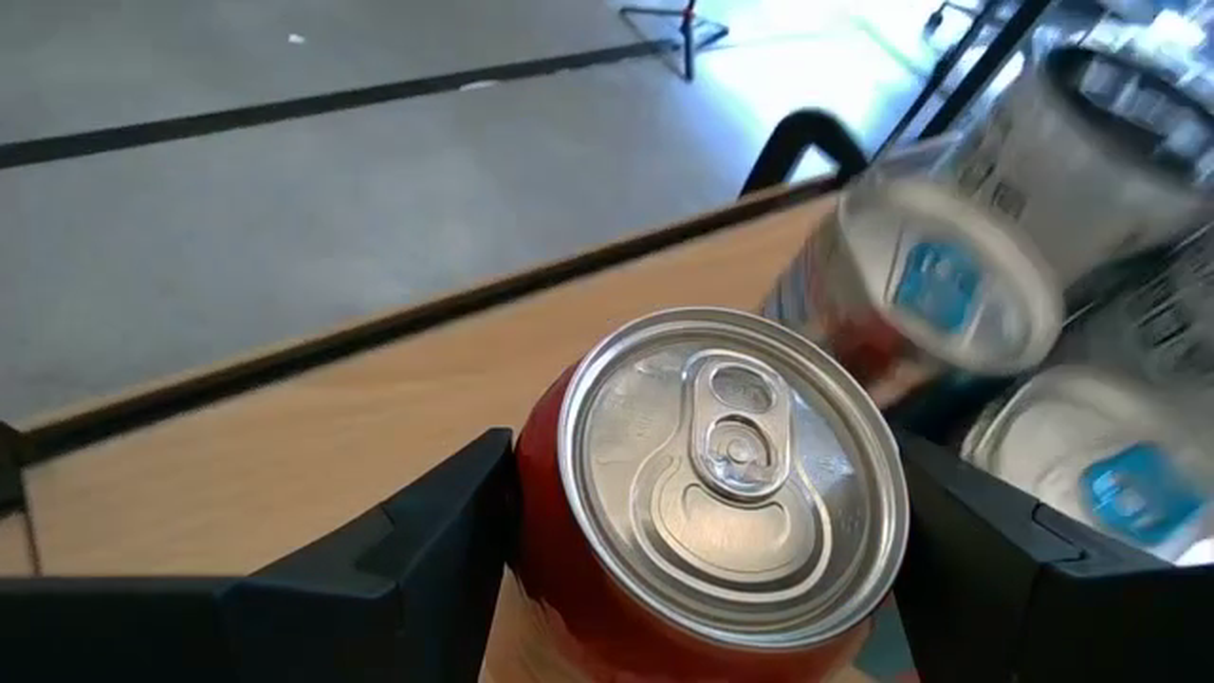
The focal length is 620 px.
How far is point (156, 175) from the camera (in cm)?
124.6
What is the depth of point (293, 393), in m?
0.220
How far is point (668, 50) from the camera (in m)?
1.966
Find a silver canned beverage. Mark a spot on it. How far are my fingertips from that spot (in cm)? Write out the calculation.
Where the fingertips would meet: at (669, 455), depth ≈ 11.0 cm
Silver canned beverage: at (917, 287), depth ≈ 12.6 cm
Forward = object depth - fingertip depth = 12.6 - 11.0 = 1.6 cm
Right of the fingertips ≈ 5.3 cm
Down from the fingertips ≈ -3.2 cm
Distance = sqrt(forward^2 + right^2 + down^2) = sqrt(1.6^2 + 5.3^2 + (-3.2)^2) = 6.4 cm
